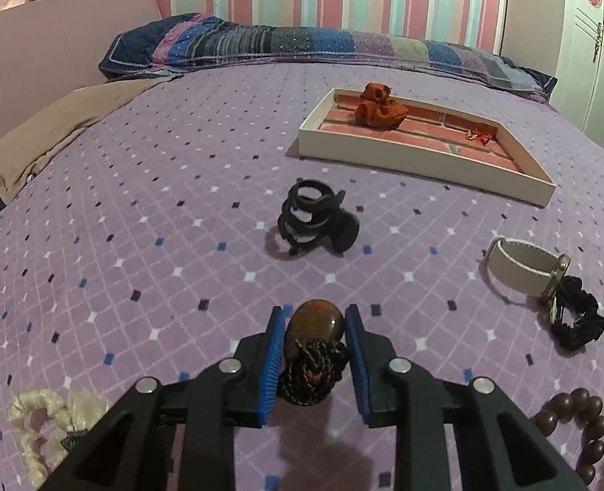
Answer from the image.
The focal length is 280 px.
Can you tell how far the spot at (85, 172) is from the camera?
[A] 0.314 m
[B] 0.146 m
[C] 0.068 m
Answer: [A] 0.314 m
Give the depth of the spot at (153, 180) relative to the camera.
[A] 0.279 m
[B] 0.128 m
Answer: [A] 0.279 m
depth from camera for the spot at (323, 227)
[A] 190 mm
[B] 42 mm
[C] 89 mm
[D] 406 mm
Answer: [A] 190 mm
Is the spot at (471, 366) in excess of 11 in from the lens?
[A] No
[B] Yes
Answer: [A] No
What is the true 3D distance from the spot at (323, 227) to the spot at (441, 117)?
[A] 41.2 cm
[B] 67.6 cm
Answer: [A] 41.2 cm
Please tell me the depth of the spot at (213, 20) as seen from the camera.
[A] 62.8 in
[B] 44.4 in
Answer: [B] 44.4 in
